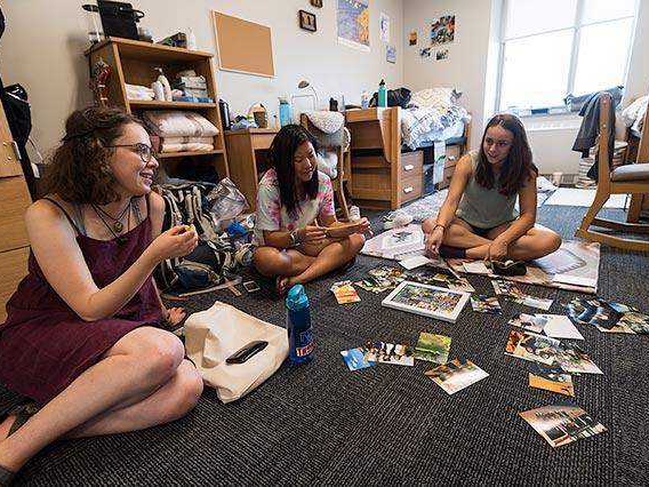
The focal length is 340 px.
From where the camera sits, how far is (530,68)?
4.44m

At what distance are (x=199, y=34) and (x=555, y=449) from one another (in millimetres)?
2887

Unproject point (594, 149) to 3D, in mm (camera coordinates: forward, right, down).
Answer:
(3484, 2743, -956)

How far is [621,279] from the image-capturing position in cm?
153

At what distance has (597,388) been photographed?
907mm

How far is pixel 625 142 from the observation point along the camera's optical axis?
3.50m

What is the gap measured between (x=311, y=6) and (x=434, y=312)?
10.5 ft

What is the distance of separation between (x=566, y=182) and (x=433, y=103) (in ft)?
6.31

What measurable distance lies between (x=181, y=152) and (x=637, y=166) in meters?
2.56

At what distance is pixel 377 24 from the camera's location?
412 centimetres

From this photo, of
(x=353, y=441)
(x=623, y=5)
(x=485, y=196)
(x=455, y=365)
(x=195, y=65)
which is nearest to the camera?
(x=353, y=441)

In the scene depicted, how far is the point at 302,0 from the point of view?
3.11m

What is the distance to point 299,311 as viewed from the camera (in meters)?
1.00

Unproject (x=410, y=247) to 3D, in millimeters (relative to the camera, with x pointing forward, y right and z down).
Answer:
(2062, 519, 24)

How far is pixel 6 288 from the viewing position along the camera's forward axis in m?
1.33

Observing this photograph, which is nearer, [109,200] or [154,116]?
[109,200]

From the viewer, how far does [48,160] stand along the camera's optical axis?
990 millimetres

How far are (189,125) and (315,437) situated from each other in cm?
186

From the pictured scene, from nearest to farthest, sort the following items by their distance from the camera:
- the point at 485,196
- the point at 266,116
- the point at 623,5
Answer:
the point at 485,196 < the point at 266,116 < the point at 623,5

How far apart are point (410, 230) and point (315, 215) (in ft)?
3.20

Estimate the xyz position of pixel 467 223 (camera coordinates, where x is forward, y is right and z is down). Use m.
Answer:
(1.87, 0.78, -0.11)

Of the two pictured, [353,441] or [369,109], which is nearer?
[353,441]

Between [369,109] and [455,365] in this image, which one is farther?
[369,109]
